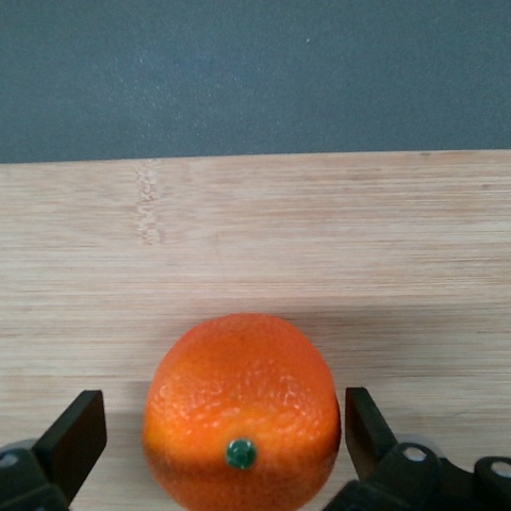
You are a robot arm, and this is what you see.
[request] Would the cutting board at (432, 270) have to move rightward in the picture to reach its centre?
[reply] no
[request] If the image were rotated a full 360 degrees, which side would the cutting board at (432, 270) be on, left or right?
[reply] right
